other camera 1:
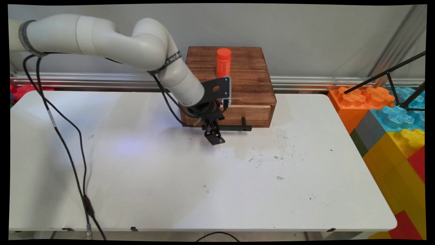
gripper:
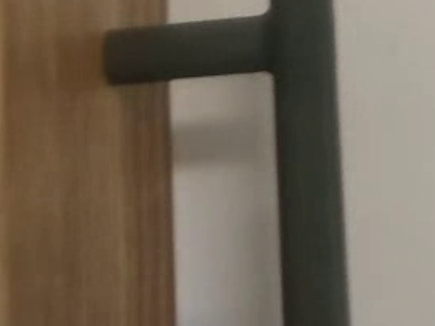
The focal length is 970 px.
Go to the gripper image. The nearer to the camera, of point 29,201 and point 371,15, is point 29,201.
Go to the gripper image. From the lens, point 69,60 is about 8.6 inches away.
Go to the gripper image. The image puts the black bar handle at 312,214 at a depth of 8.5 inches.
